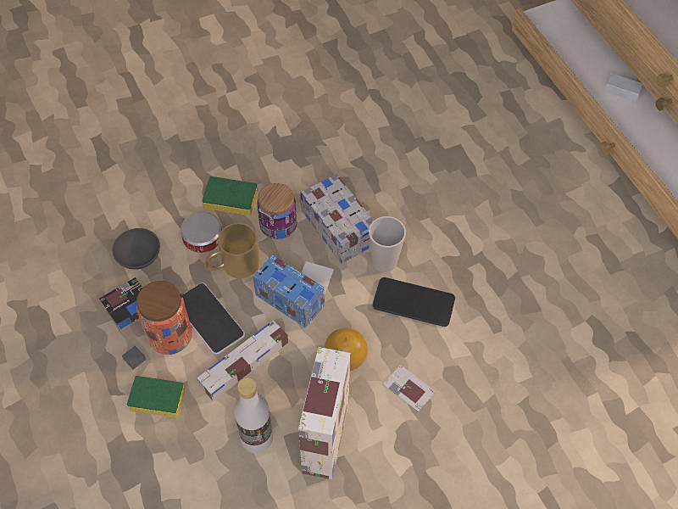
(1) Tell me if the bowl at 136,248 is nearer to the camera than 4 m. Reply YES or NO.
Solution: YES
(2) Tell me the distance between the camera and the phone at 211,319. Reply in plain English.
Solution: The camera is 1.81 m from the phone at 211,319.
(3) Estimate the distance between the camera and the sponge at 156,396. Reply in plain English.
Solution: 1.70 m or so.
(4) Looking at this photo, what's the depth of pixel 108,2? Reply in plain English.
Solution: 2.30 m.
